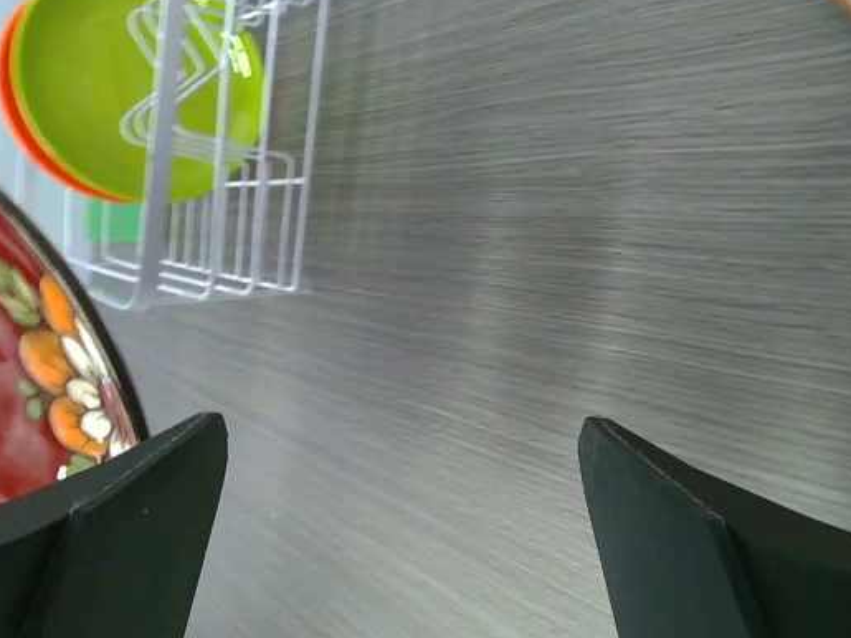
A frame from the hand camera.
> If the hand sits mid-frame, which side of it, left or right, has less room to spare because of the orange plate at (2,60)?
left
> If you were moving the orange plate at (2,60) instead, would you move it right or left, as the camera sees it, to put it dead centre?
right
